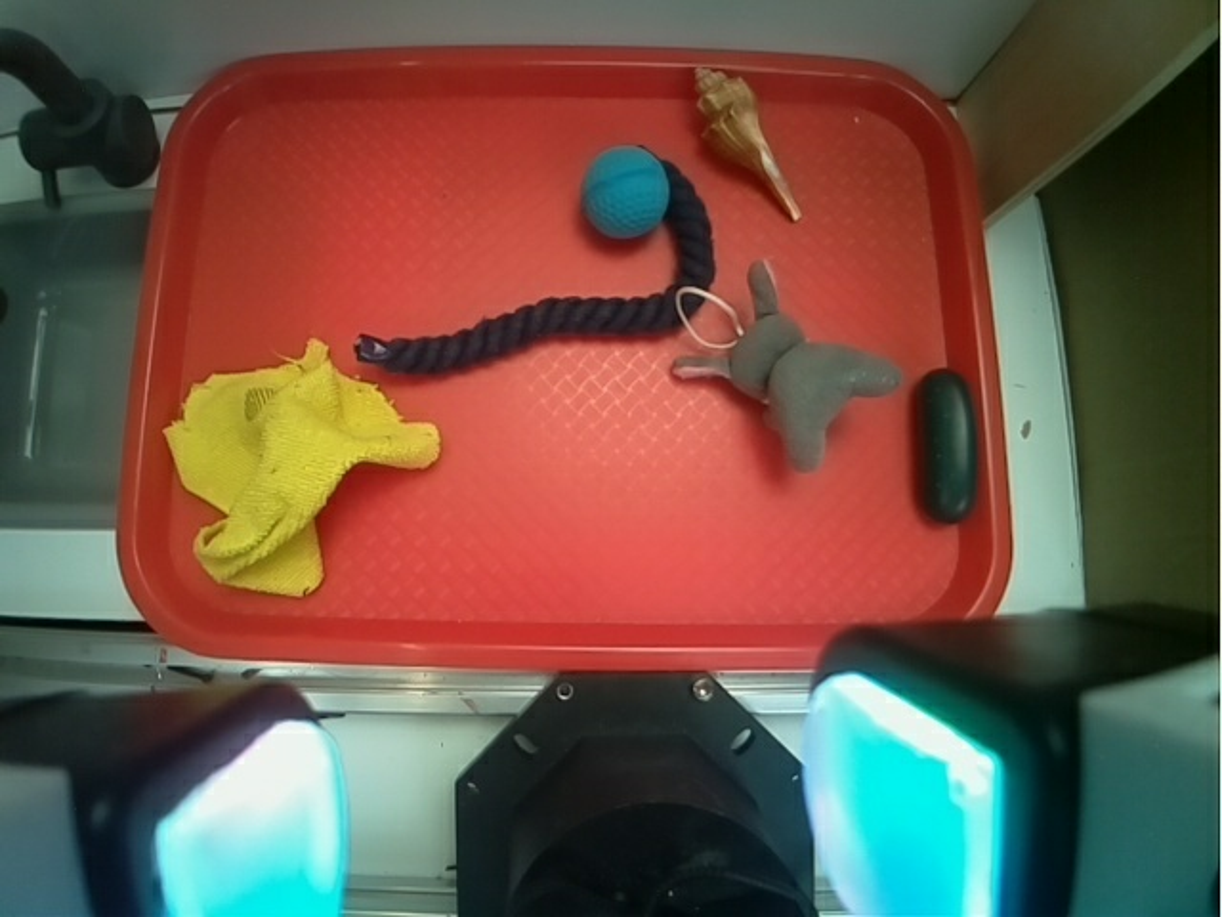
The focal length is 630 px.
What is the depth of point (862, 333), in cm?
30.9
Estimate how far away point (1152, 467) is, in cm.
25.8
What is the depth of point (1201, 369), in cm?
22.9
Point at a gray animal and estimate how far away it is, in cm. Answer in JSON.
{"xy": [800, 373], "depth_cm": 25.8}
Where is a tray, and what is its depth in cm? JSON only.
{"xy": [573, 554], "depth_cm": 29.4}
